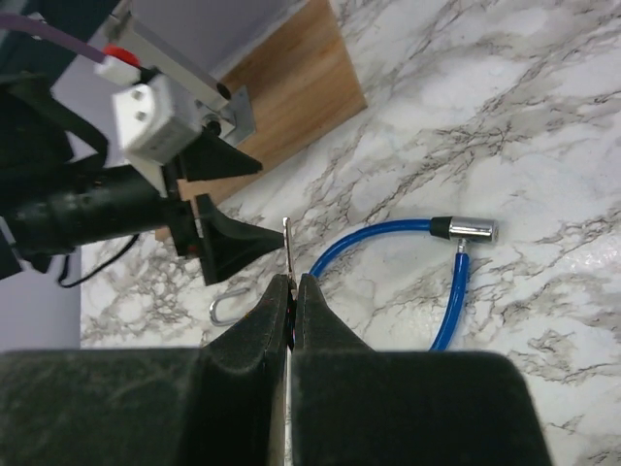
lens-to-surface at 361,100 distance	0.48 m
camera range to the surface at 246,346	0.08 m
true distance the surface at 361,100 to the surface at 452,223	0.21 m
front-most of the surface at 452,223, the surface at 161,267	the surface at 452,223
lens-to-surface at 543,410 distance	0.31 m
